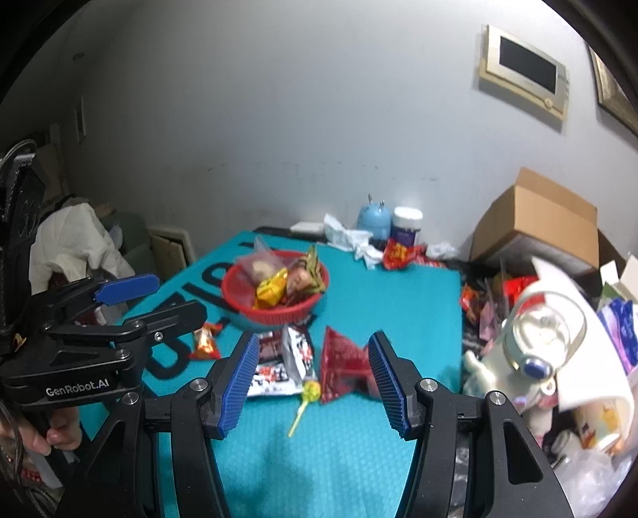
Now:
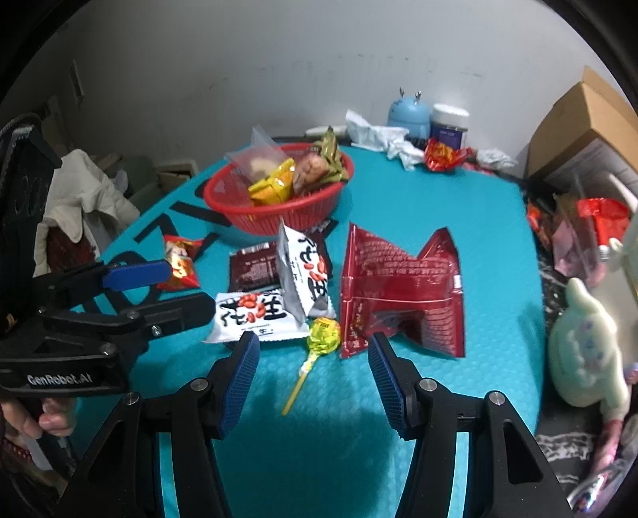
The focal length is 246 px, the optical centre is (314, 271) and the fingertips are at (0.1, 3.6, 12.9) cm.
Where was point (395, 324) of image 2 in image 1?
[354, 384]
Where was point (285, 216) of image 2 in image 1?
[283, 315]
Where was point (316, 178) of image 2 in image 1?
[303, 288]
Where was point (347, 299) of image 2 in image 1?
[324, 370]
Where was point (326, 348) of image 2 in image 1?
[312, 398]
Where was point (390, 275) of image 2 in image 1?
[349, 358]
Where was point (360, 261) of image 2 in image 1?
[332, 348]
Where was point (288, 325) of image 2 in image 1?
[290, 385]
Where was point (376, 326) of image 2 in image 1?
[342, 385]
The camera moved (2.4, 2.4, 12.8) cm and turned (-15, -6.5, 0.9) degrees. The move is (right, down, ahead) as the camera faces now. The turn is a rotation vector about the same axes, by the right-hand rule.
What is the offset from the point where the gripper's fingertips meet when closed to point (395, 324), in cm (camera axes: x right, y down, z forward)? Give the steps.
Match in image 1: (354, 384)
Lens distortion: small
Without the rotation = (354, 384) rotated by (15, 6.5, -0.9) degrees = (380, 314)
Parallax in x = 380 - 395 = -15 px
Pixels from centre = 380 - 314 = 66 px
Depth = (focal length * move right - pixels from centre * move ahead) / parallax = (246 * 2.4 - 66 * 12.8) / (-15) = (590.4 - 844.8) / (-15) = -254.4 / (-15) = 17.0 cm
Right of the camera ~ 5.9 cm
Down from the camera ~ 3.9 cm
Offset = (right, down, depth) - fingertips = (5.9, 3.9, 17.0) - (0.1, 3.6, 12.9) = (5.8, 0.3, 4.1) cm
Is that point where the fingertips would close? no
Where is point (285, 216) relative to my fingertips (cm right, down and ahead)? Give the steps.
Match in image 1: (283, 315)
Lens distortion: too large to triangulate
Depth ~ 22.8 cm
Right of the camera ~ -2.8 cm
Down from the camera ~ -5.3 cm
Offset = (right, down, depth) - fingertips = (-2.8, -5.3, 22.8) - (0.1, 3.6, 12.9) = (-2.9, -8.9, 9.9) cm
Is that point where the fingertips would close? no
